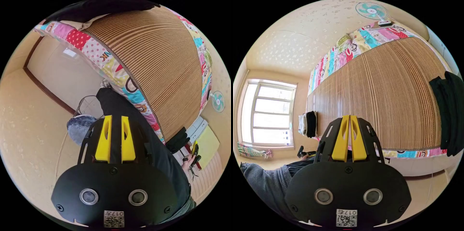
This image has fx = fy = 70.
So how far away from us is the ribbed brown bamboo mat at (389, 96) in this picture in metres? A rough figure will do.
0.39 m.

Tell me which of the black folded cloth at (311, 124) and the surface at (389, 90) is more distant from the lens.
The black folded cloth at (311, 124).

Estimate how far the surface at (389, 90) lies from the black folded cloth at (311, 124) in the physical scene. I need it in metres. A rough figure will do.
1.07 m.

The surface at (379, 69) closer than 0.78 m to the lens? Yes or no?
Yes.

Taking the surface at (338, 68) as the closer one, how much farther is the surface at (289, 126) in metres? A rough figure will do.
0.85 m.

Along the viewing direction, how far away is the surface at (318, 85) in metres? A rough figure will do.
1.11 m.

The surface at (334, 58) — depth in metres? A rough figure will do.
0.85 m.

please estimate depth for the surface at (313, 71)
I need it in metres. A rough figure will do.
1.45 m.

